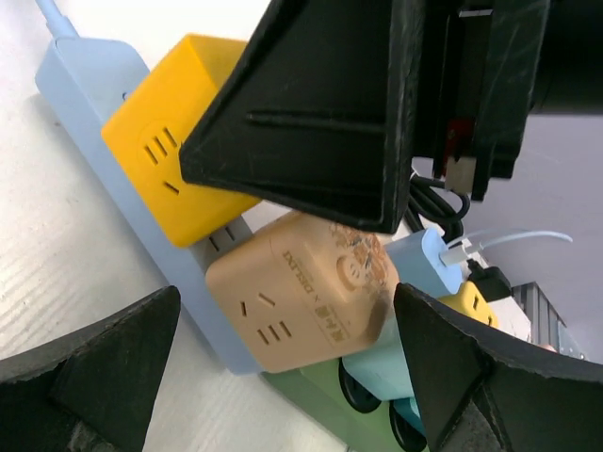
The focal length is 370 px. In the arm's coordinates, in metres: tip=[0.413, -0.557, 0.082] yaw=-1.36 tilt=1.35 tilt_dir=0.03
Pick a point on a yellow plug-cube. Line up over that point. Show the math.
Yellow plug-cube: at (145, 134)
Spot straight below the gripper: (287, 289)
Offset right in the image ≈ -0.065 m
Offset up in the image ≈ 0.046 m
Image right, in the arm's axes = (cos(yaw), sin(yaw)) = (cos(-1.36), sin(-1.36)) = (0.209, -0.978)
Image up, in the arm's axes = (-sin(yaw), cos(yaw)) = (0.978, 0.209)
Move = offset right × image right + offset up × image up = -0.065 × (0.209, -0.978) + 0.046 × (0.978, 0.209) = (0.031, 0.073) m
Goal = tip + move = (0.413, -0.557) + (0.031, 0.073) = (0.444, -0.484) m
Length of the move = √(0.031² + 0.073²) = 0.079 m
Lined up already (within 0.02 m)? 0.079 ≥ 0.02, so no
